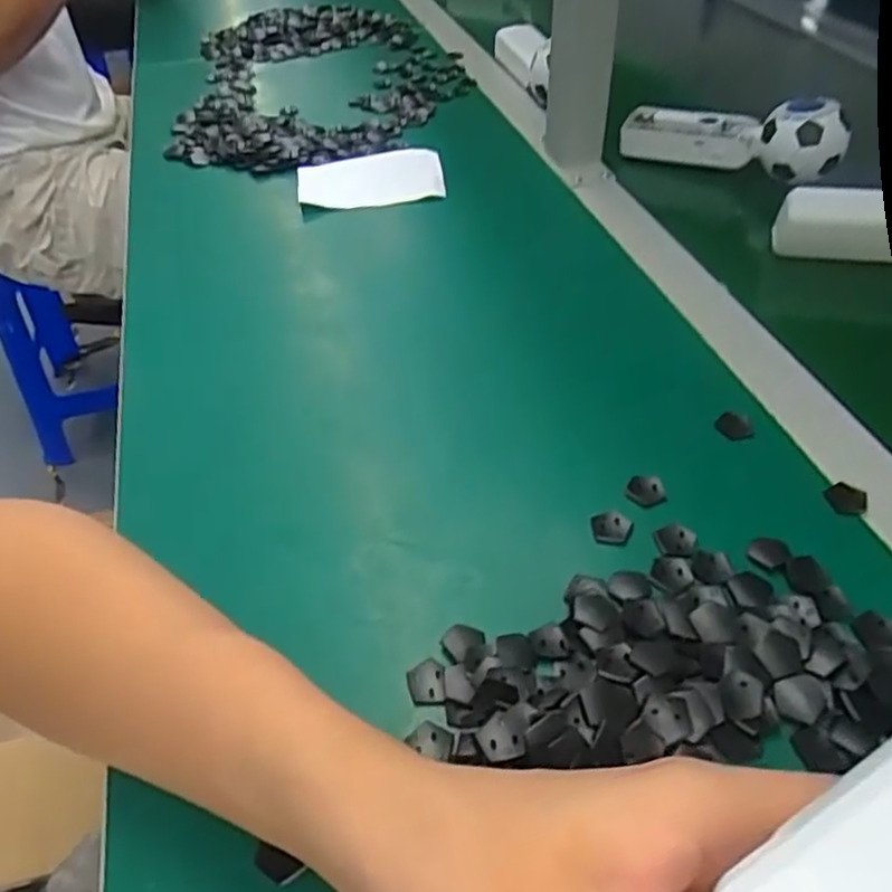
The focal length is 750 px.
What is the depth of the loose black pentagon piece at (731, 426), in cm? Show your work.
Endpoints: (714, 426), (752, 426)
True size ≈ 2.1 cm
Size in the image = 752 − 714 = 38 px
Distance = focal length × true size / size in the image = 750 × 2.1 / 38 = 41.4 cm
